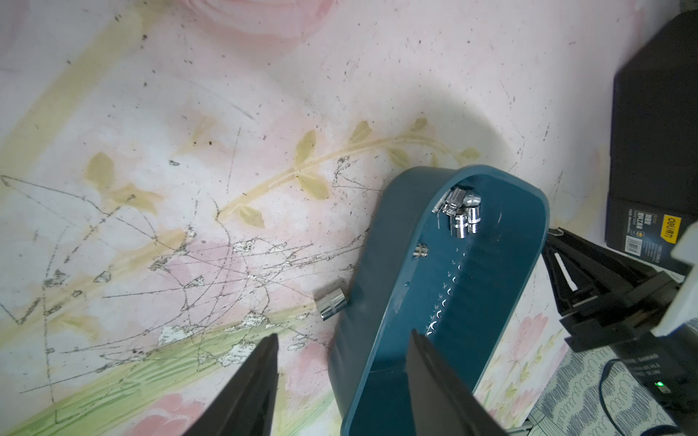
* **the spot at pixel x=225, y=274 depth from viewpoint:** 17.8 cm
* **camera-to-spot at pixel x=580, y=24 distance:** 26.2 cm
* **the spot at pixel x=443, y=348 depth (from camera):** 29.3 cm
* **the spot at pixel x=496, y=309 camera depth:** 25.6 cm
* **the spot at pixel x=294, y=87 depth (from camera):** 16.1 cm
